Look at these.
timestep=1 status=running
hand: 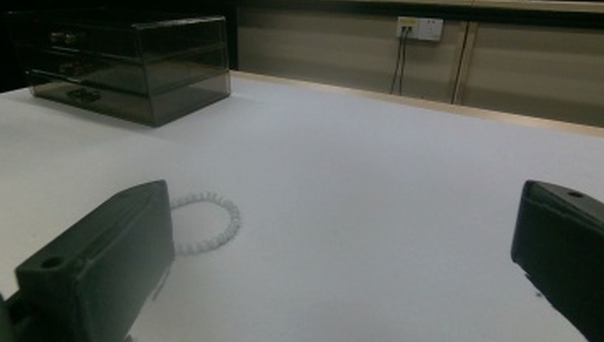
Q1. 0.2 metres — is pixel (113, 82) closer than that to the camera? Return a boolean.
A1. false

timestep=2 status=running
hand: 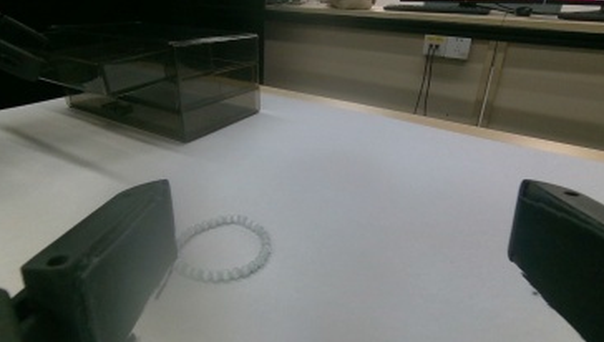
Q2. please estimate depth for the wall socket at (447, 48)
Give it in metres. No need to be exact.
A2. approx. 1.4 metres

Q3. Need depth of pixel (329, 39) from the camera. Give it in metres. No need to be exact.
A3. approx. 1.6 metres

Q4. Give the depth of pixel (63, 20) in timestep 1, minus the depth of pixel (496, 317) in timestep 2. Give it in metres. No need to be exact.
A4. 0.2 metres

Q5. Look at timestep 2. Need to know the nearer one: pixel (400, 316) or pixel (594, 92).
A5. pixel (400, 316)

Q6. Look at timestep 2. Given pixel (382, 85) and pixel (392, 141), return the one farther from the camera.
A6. pixel (382, 85)

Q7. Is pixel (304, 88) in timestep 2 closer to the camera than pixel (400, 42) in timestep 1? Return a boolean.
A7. false

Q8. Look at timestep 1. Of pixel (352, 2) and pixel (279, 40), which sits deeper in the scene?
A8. pixel (279, 40)

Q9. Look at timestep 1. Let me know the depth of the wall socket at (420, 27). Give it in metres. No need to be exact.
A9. approx. 1.4 metres

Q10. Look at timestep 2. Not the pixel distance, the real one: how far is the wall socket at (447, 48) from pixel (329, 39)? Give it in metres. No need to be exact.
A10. approx. 0.5 metres

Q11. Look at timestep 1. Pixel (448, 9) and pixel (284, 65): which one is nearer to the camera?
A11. pixel (448, 9)

